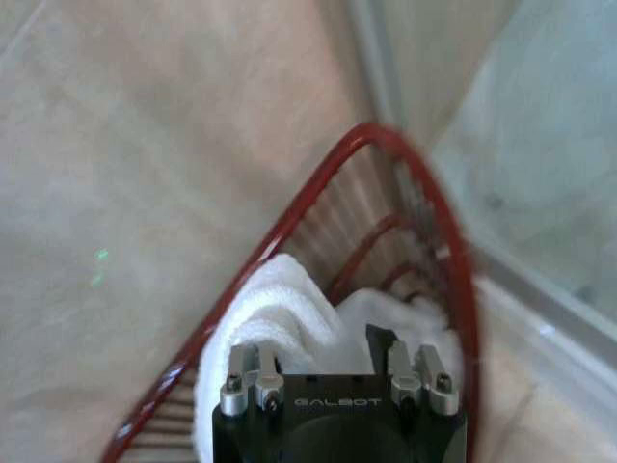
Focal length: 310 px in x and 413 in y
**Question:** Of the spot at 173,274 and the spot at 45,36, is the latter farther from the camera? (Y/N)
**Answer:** N

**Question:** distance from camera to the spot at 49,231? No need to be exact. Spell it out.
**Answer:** twenty-five centimetres

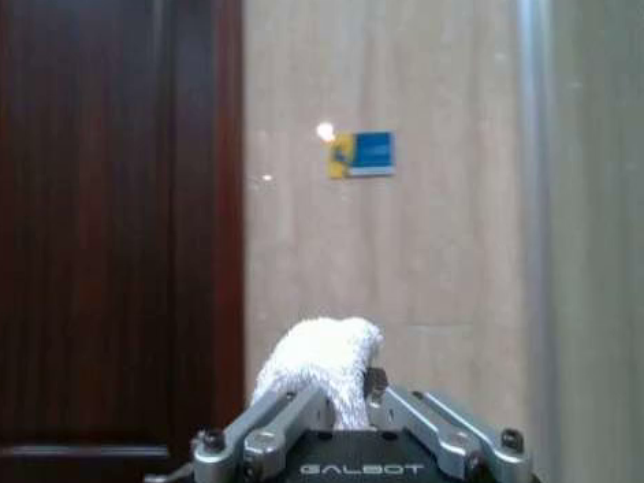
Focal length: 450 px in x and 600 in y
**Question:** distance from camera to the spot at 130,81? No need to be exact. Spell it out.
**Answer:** ninety-eight centimetres

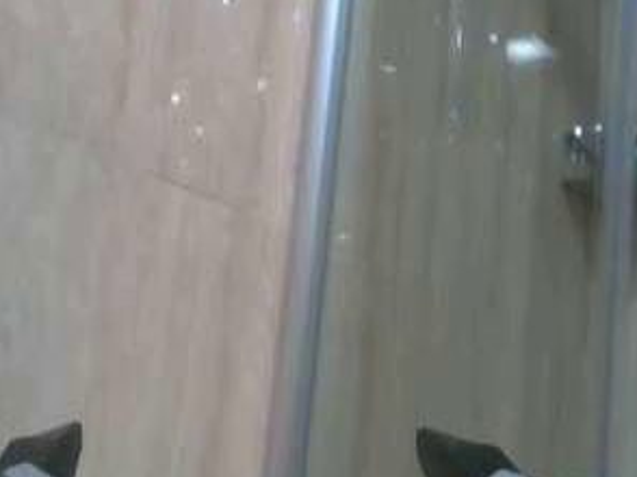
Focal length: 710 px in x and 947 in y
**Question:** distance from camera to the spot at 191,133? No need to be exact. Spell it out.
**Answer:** eighty-one centimetres

